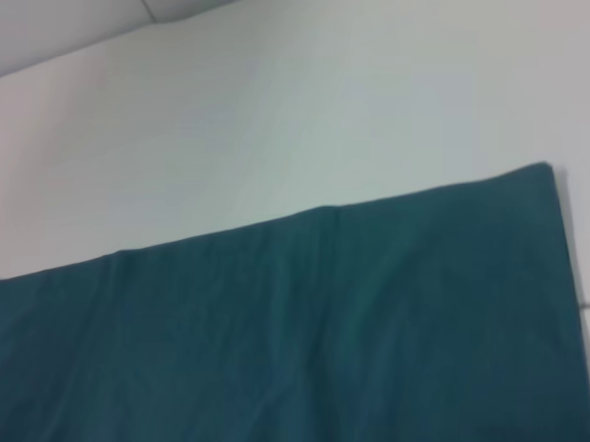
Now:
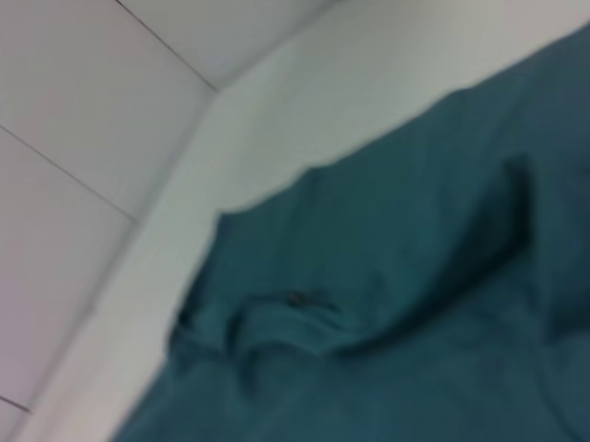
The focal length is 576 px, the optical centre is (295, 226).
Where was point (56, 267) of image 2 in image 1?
out of view
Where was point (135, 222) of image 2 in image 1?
out of view
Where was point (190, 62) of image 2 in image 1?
out of view
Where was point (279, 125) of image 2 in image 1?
[72, 180]
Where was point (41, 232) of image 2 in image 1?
out of view
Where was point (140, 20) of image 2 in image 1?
out of view
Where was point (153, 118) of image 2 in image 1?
out of view
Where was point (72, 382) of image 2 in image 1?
out of view
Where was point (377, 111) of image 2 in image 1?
[218, 210]
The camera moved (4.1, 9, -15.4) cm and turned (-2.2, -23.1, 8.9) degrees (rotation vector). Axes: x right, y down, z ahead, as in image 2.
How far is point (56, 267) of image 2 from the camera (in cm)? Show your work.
In image 1: out of view, so can't triangulate
Estimated depth ≈ 98.5 cm
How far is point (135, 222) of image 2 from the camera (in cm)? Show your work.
In image 1: out of view, so can't triangulate
Estimated depth ≈ 110.3 cm
